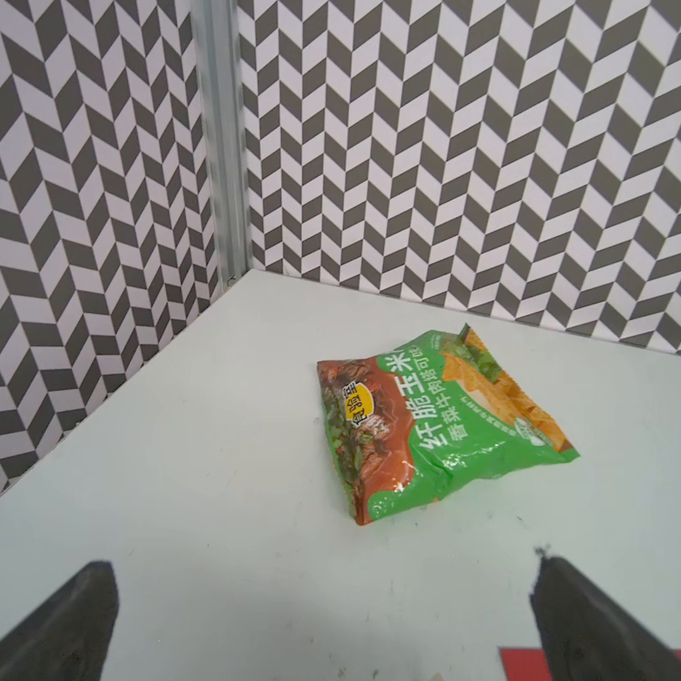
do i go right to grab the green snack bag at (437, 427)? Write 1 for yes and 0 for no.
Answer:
1
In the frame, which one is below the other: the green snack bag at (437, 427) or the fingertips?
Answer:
the fingertips
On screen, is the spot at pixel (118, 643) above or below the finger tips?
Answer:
below
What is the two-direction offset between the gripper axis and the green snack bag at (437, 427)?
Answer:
8.2 centimeters to the right and 8.3 centimeters down
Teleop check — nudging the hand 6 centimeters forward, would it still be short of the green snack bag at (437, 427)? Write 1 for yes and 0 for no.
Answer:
1
